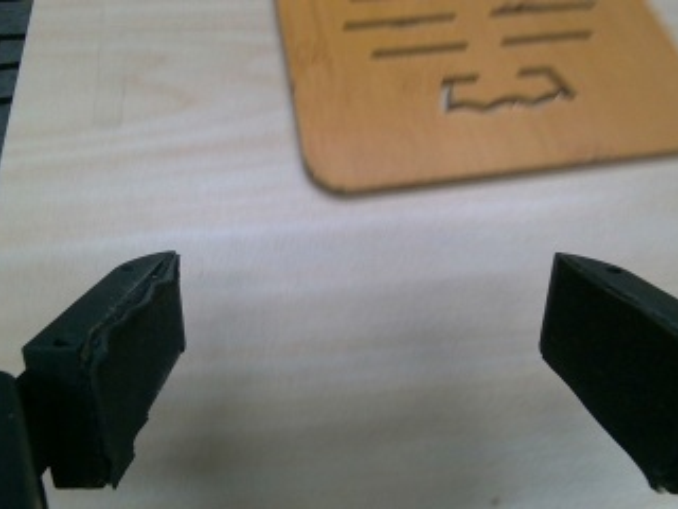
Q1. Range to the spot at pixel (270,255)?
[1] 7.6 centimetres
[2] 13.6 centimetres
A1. 2

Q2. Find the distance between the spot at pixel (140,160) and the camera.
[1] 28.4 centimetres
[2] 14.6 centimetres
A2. 2

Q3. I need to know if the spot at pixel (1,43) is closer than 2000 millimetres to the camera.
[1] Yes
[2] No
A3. 1

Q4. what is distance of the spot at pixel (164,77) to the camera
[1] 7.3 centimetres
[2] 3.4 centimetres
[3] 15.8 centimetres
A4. 3

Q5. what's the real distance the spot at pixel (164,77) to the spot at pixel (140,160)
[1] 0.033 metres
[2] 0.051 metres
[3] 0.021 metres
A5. 1

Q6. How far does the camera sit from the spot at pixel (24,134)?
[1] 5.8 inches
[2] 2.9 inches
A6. 1

